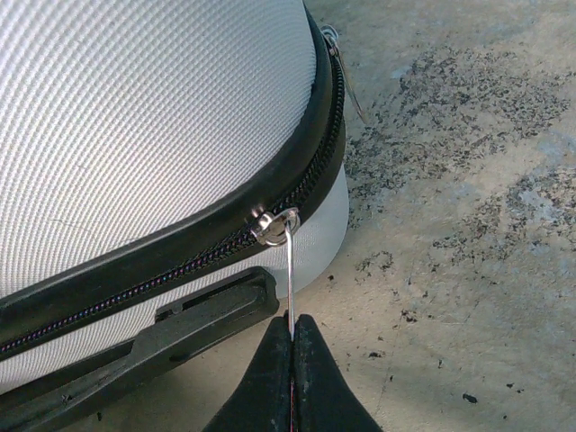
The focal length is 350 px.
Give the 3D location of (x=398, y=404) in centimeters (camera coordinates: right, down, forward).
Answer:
(5.1, 8.9, 16.3)

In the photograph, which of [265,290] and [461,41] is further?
[461,41]

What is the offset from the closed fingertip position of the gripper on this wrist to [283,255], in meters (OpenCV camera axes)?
(-0.003, -0.018, 0.030)

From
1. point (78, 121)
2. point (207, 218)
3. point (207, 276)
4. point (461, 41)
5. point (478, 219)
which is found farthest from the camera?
point (461, 41)

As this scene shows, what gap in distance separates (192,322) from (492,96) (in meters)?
0.219

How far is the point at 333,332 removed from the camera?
0.184 m

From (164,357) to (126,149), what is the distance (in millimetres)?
82

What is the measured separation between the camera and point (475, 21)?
0.250 m

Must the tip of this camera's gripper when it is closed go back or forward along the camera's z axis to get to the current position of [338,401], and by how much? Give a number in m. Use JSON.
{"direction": "back", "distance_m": 0.041}

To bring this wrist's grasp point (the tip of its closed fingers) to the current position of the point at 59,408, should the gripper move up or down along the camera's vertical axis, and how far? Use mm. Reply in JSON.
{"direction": "down", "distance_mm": 36}

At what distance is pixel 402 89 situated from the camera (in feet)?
0.791

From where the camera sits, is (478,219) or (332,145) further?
(478,219)

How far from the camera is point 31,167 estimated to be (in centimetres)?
6.8

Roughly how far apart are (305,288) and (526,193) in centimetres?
13.0

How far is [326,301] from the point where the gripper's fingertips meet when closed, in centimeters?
10.0

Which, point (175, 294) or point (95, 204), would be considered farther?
point (175, 294)

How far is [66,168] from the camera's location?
0.071 meters

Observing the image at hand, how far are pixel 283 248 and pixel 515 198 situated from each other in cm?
14.2

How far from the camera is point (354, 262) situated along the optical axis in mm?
198

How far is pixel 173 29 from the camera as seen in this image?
67mm

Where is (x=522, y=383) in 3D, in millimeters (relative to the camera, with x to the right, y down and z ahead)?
(103, 75, 153)

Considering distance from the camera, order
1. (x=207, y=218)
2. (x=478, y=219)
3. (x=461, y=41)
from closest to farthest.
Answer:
(x=207, y=218) < (x=478, y=219) < (x=461, y=41)

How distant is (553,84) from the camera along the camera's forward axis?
212 mm

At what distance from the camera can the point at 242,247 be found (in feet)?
0.336

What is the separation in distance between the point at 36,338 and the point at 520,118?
0.252 metres

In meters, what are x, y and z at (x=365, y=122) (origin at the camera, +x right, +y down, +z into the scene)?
(0.052, -0.061, 0.235)

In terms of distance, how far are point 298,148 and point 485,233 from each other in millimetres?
138
